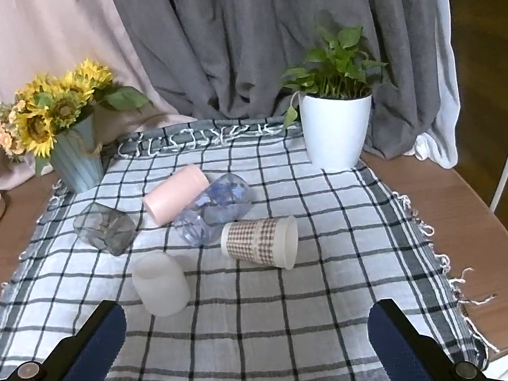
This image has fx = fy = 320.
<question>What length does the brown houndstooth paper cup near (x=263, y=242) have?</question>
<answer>102 mm</answer>
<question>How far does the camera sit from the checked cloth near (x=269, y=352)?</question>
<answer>341 mm</answer>
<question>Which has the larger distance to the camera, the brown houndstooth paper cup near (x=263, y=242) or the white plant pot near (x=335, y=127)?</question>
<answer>the white plant pot</answer>
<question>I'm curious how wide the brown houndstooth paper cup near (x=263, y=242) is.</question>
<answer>58 mm</answer>
